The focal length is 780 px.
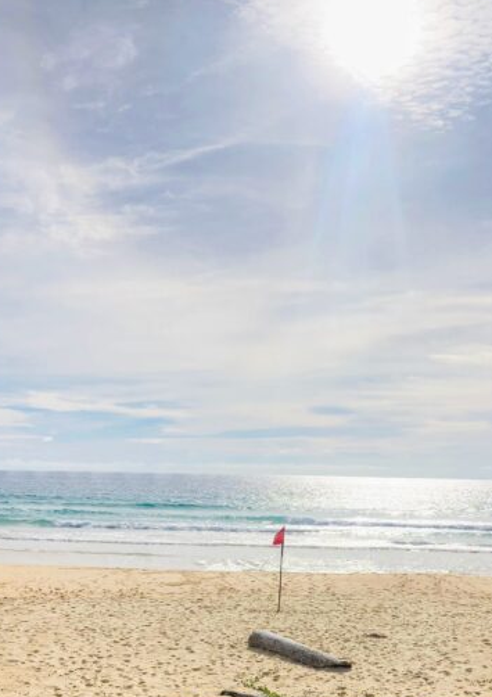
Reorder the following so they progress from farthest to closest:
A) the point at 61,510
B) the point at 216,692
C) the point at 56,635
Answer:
the point at 61,510, the point at 56,635, the point at 216,692

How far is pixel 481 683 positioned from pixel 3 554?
34.1 metres

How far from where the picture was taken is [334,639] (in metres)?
19.2

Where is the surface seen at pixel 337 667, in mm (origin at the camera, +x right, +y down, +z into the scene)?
(1989, 7035, 16235)

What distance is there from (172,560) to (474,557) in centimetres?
1833

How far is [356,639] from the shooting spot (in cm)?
1925

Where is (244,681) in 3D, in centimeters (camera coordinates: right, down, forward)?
(-5, 670, 1494)

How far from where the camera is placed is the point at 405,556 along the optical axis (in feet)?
148

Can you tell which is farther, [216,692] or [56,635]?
[56,635]

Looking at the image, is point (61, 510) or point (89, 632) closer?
point (89, 632)

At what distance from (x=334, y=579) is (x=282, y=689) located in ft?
59.9

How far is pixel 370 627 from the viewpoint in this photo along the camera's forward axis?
20.9 meters

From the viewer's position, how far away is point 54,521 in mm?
63145

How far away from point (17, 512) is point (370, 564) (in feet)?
139

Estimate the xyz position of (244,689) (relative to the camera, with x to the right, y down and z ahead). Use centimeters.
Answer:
(-5, 658, 1430)

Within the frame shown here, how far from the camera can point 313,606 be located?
24.5 meters

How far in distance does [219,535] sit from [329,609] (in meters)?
31.3

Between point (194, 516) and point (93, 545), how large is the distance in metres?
24.5

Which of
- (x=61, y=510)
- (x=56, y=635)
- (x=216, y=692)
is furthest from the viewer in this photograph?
(x=61, y=510)

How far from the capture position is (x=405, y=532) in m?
62.8

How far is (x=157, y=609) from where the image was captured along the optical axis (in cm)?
2352

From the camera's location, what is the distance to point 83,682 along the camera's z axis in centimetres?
1458
